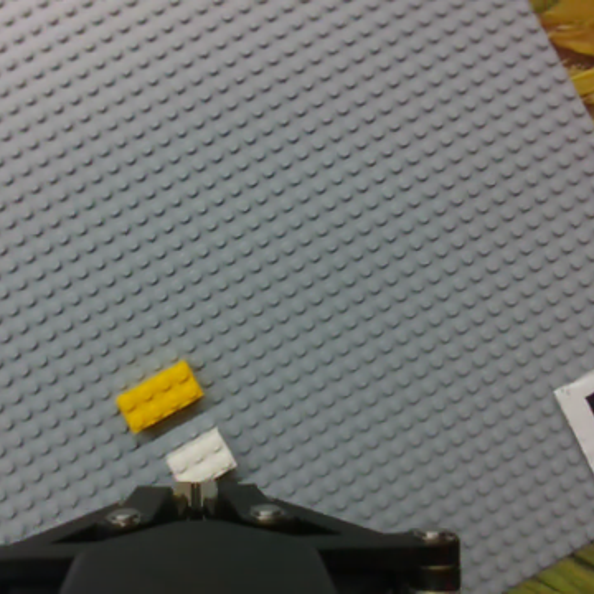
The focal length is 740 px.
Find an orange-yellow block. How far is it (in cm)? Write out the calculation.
Pixel: (169, 390)
Endpoints: (125, 416), (192, 378)
Apparent span = √((192 − 125)² + (416 − 378)²) = 77 px
Actual span ≈ 3.1 cm
Depth = focal length × actual span ÷ apparent span = 740 × 3.1 ÷ 77 = 29.8 cm
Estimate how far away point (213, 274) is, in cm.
31.0
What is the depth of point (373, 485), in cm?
31.1
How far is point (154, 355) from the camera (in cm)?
30.9
